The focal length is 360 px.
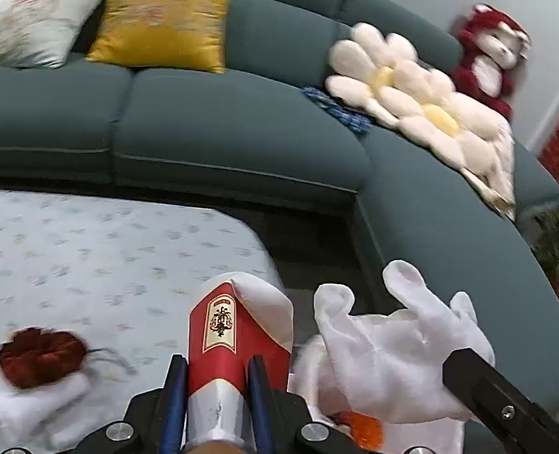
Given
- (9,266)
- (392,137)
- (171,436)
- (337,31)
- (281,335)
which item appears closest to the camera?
(171,436)

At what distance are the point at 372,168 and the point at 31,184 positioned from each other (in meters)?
0.97

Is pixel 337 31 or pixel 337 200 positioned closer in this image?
pixel 337 200

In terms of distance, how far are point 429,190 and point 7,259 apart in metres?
1.03

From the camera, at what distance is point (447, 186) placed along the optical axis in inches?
41.58

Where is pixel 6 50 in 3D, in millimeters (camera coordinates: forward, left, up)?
(748, 787, 589)

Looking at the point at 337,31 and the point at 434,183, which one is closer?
the point at 434,183

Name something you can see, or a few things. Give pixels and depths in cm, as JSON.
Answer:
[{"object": "worktop", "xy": [112, 267], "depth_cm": 39.6}, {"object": "red paper cup", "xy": [236, 354], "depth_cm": 11.6}, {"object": "sofa", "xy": [233, 129], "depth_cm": 87.7}]

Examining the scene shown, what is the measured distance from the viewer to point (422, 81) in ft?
4.34

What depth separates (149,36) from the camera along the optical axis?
957 mm

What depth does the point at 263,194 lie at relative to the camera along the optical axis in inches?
38.57

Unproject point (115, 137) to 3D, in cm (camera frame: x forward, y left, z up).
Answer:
(77.3, 38.4, 22.8)

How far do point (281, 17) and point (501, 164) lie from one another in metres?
1.02

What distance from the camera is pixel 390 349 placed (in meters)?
0.14

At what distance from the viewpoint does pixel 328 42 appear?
1.31 m

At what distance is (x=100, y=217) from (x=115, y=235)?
0.04m

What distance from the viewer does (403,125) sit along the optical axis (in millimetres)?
1250

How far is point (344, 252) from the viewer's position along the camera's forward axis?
131.1cm
